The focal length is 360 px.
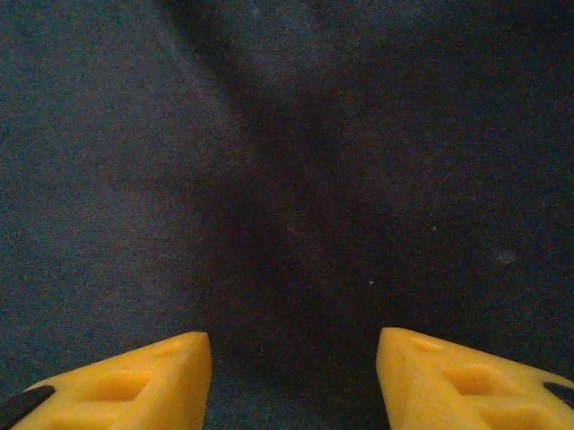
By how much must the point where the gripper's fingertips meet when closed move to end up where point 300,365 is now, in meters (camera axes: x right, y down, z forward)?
(0.002, 0.008, 0.009)

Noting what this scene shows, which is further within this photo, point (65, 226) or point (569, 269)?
point (65, 226)

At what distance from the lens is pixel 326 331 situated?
3.95 inches

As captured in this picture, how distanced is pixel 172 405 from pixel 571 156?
0.106m

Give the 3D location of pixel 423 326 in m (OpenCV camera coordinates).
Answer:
(0.036, 0.029, 0.094)

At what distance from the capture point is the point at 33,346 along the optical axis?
5.01 inches

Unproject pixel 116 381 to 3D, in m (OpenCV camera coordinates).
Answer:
(-0.034, 0.032, 0.070)

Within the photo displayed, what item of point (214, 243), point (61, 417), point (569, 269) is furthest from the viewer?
point (214, 243)

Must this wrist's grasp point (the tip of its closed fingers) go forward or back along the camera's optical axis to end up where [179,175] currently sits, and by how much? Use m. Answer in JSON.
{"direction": "forward", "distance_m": 0.021}

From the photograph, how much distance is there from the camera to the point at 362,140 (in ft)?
0.326

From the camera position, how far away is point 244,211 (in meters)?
0.108

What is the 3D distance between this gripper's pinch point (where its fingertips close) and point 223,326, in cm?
2.6

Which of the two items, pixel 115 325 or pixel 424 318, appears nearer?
pixel 424 318

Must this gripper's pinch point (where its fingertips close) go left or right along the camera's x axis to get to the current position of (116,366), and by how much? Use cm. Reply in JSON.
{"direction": "left", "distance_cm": 3.6}

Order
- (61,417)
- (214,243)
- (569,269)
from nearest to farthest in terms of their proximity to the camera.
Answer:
(61,417), (569,269), (214,243)

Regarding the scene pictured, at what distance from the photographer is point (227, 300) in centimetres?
10.8

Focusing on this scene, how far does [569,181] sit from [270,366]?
0.093 metres

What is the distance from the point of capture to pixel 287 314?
0.103 metres

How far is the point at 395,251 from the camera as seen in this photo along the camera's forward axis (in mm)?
96

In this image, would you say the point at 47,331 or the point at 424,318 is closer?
the point at 424,318

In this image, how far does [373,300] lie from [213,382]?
0.181ft

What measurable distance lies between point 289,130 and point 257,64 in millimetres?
23

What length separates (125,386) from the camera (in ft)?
0.233

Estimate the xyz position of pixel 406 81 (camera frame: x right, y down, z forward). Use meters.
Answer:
(0.033, -0.038, 0.097)

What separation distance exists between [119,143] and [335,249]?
3.21 inches

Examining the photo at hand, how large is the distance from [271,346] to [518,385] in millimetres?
63

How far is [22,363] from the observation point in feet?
0.421
